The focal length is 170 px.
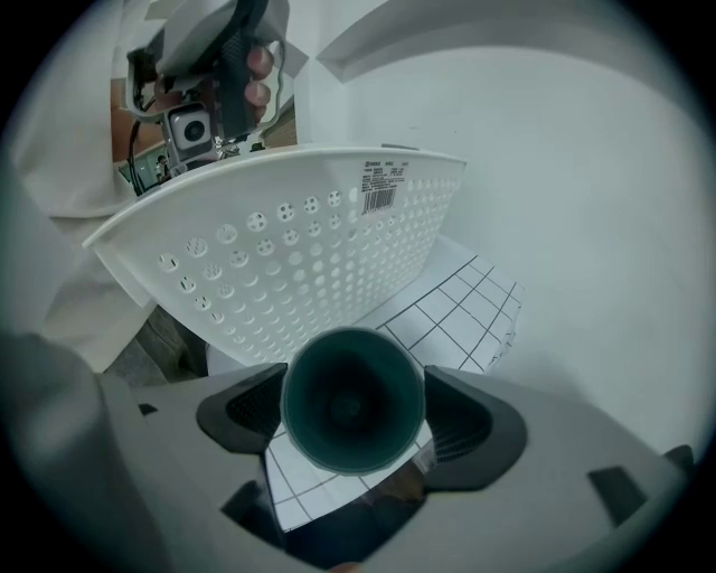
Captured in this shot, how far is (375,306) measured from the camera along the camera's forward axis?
0.287 meters

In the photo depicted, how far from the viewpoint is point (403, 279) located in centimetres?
29.7

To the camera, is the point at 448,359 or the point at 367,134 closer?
the point at 448,359

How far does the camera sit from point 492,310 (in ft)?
0.957

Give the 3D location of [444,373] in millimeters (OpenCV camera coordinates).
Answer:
(38, 40, 67)

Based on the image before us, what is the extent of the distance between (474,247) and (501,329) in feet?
0.997

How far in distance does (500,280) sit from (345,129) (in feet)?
3.661

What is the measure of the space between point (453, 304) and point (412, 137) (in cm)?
62.9

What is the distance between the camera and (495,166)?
1.067 ft

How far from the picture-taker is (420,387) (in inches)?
2.99

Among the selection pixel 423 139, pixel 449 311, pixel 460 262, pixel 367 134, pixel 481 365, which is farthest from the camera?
pixel 367 134

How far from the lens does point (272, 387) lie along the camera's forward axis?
6.5 cm

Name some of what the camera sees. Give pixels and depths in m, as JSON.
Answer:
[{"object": "dark cup", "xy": [351, 387], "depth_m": 0.112}]

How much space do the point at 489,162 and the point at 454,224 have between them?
22.2cm

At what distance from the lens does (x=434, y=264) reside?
14.80 inches

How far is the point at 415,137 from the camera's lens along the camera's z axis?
1.623ft

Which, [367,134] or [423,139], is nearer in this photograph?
[423,139]

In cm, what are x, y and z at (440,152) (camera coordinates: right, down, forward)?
(26.8, -43.5, 44.8)
